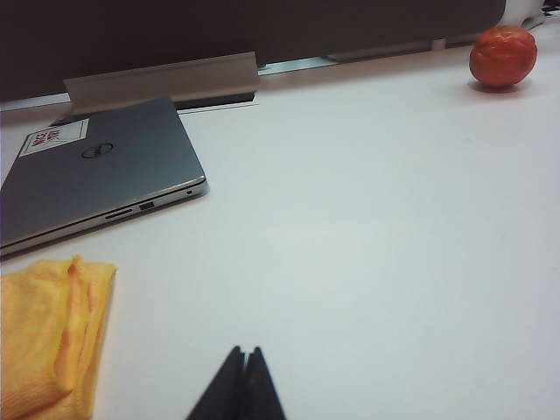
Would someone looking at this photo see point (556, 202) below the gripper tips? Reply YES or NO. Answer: NO
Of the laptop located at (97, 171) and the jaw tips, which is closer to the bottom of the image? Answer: the jaw tips
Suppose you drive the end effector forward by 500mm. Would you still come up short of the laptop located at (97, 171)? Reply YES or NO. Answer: NO
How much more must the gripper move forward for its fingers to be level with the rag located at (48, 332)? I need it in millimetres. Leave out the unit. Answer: 119
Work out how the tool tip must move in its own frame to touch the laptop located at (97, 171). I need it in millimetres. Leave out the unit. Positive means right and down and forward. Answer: -220, 127, 358
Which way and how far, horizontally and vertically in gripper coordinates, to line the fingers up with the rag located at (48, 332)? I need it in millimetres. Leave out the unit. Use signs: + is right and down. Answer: -152, 128
